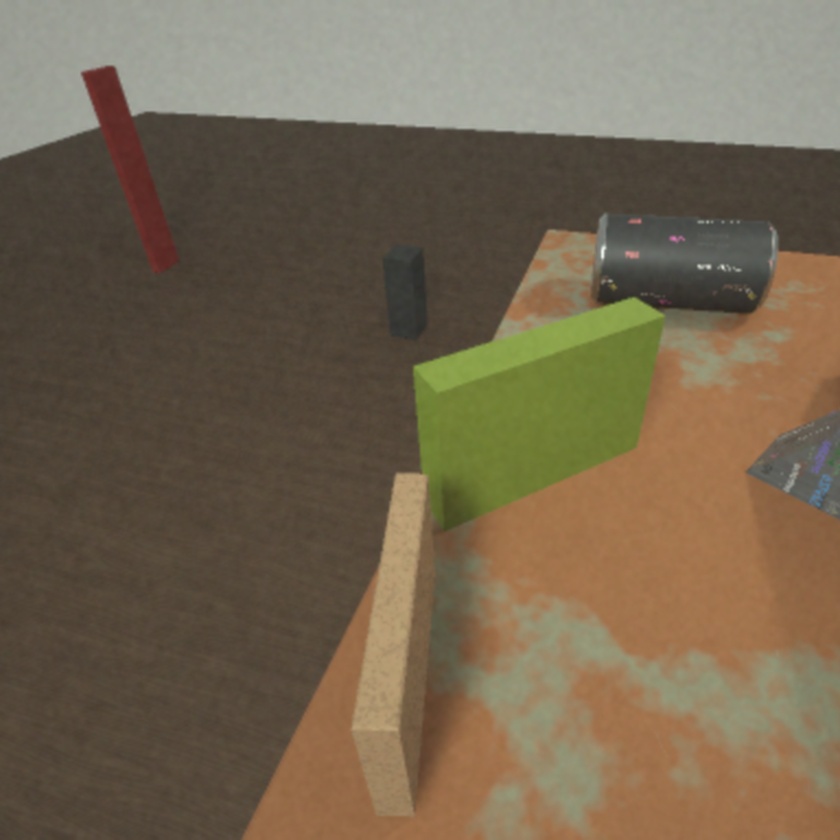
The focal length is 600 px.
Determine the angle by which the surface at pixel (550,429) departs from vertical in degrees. 0°.
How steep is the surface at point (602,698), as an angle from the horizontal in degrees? 0°.
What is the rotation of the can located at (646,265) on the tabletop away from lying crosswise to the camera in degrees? 14°.
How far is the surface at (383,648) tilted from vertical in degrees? 90°.
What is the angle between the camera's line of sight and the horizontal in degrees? 38°.
